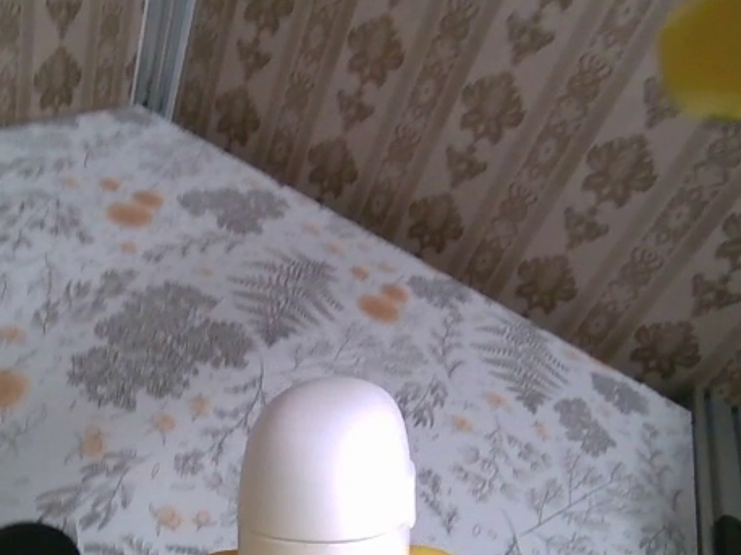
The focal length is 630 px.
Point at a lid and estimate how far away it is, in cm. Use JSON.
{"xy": [327, 476], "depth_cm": 6.9}
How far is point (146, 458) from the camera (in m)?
0.365
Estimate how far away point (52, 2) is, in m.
0.627
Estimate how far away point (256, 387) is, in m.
0.441
